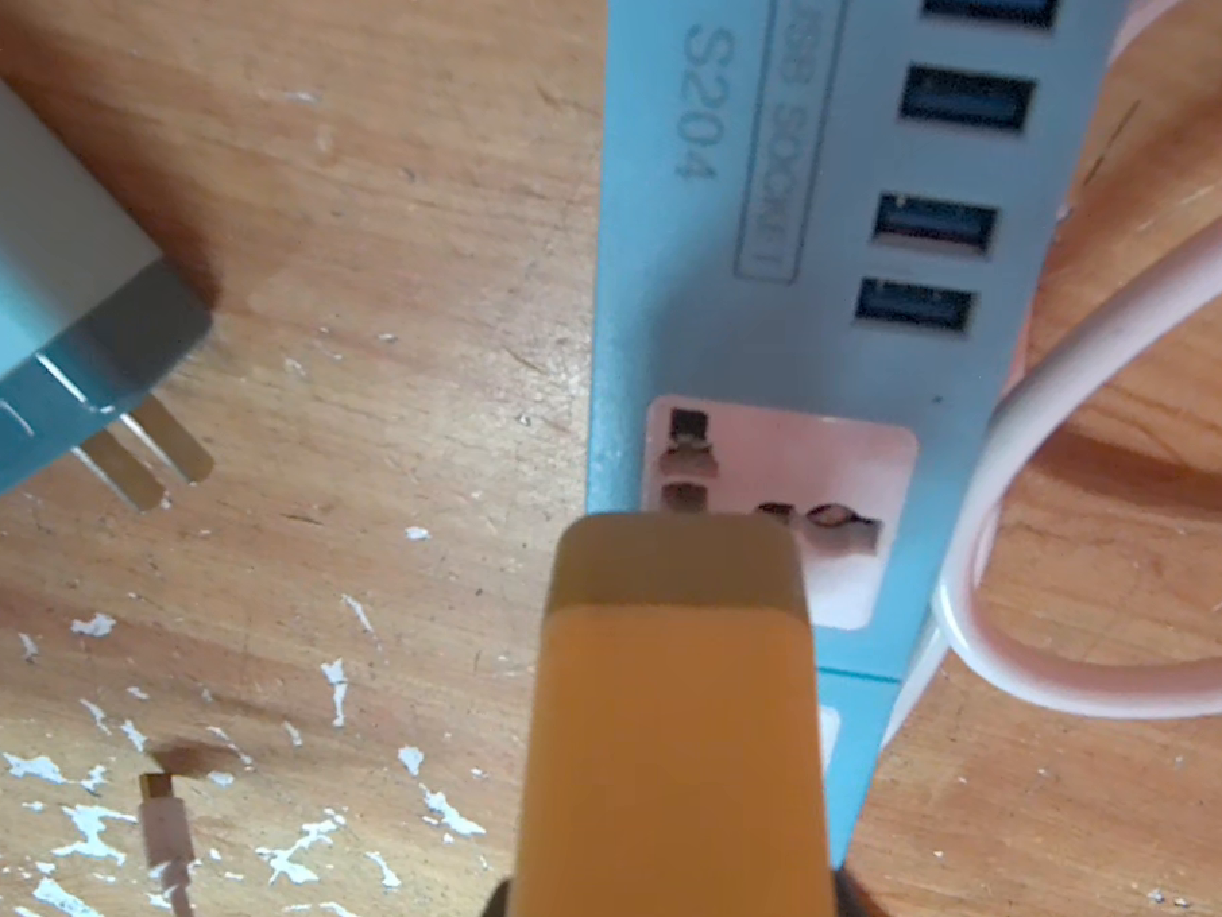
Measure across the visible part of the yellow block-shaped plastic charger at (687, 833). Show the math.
Actual span ~ 2.6 cm
Edge pixels: (521, 822), (824, 843)
Span in the image = sqrt((824 - 521)**2 + (843 - 822)**2) = 304 px
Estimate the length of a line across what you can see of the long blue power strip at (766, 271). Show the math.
Actual span ~ 4.9 cm
Edge pixels: (600, 219), (1016, 349)
Span in the image = sqrt((1016 - 600)**2 + (349 - 219)**2) = 436 px
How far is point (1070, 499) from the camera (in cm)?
15.3
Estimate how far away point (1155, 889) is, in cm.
20.7
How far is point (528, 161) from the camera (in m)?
0.132
